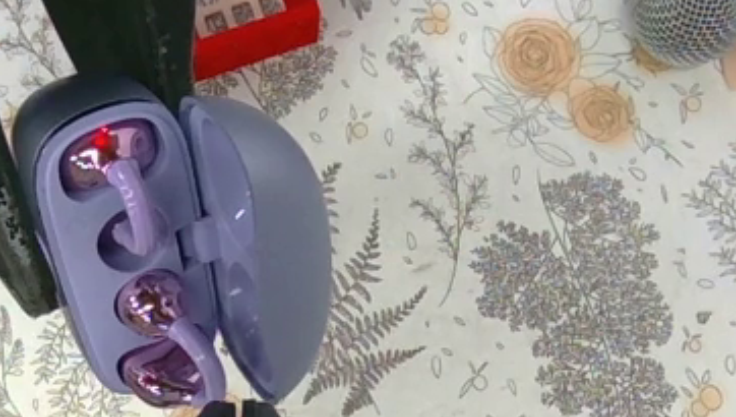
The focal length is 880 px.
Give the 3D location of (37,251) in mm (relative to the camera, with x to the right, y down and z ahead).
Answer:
(-60, 7, 153)

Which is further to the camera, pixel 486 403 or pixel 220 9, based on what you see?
pixel 220 9

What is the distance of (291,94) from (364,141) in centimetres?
4.2

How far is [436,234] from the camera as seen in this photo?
1.394ft

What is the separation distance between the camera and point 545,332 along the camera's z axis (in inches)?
16.47

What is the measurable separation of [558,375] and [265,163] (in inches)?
12.06

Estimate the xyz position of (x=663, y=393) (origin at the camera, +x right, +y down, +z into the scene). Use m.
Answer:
(0.134, 0.086, 0.417)

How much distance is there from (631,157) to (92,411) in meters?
0.281

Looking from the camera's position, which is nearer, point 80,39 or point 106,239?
point 106,239

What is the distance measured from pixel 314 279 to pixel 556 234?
0.293 m

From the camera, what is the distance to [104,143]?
138mm

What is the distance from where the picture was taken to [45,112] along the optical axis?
0.450 feet

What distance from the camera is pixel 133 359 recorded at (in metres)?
0.160

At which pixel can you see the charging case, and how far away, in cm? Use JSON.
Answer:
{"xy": [267, 255], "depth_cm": 14.5}

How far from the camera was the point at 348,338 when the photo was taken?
0.409 metres

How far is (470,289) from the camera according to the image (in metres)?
0.420

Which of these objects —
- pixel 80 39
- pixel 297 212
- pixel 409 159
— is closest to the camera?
pixel 297 212

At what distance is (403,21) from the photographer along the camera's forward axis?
0.449 m
